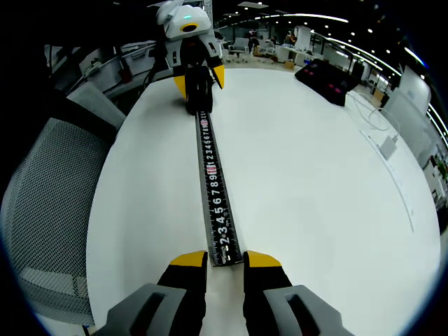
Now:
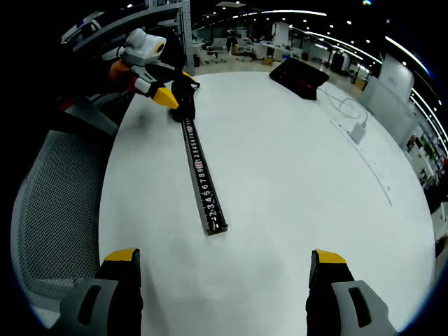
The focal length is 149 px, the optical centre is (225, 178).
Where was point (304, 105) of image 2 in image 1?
[331, 110]
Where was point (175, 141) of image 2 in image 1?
[186, 138]
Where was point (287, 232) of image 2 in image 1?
[311, 264]
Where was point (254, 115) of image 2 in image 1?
[280, 115]
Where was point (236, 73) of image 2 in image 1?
[260, 71]
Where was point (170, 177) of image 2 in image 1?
[174, 180]
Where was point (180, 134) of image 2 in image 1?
[192, 129]
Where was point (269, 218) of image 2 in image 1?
[292, 245]
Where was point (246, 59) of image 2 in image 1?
[267, 61]
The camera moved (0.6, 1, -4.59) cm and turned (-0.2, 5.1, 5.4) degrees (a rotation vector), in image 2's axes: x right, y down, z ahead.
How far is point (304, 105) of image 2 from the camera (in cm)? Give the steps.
Same point in image 1: (331, 110)
Lens distortion: too large to triangulate
Estimated depth: about 35.4 cm
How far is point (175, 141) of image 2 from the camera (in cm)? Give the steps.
Same point in image 1: (186, 138)
Lens distortion: small
Without the rotation = (186, 138) rotated by (0.2, -5.1, -5.4) degrees = (168, 141)
Disparity in x = 168 - 175 = -7 px, too small to triangulate
Estimated depth: about 26.7 cm
